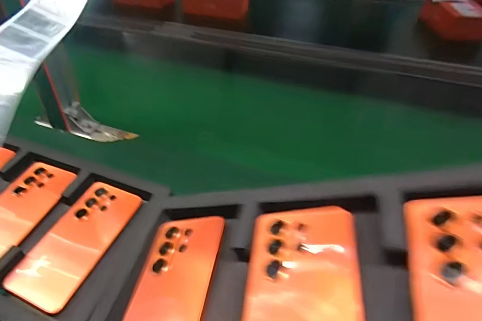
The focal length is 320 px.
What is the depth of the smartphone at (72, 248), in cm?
39.9
